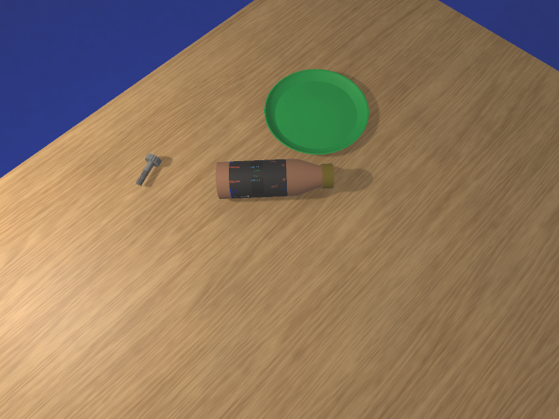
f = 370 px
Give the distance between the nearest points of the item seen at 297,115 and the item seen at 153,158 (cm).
14.4
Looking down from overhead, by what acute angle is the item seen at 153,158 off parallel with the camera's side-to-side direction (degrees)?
68
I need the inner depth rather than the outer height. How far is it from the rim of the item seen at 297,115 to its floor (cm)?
0.9
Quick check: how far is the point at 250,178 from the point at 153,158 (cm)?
13.5
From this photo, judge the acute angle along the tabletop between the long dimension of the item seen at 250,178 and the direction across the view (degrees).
2
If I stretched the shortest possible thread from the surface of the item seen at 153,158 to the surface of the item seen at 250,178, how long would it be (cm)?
8.0
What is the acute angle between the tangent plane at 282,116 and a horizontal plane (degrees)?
0
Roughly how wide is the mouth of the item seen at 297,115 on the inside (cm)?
13.6
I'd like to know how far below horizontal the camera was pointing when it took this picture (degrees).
67
